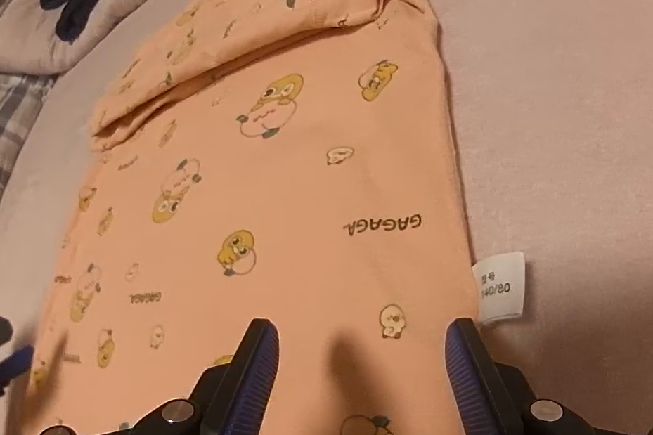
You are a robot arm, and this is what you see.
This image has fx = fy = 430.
Teleop here, how wide is the white size label seen at (498, 285) so I can set the jaws? (in centimeters) Reply in plain English.
Answer: It measures about 1.5 cm.
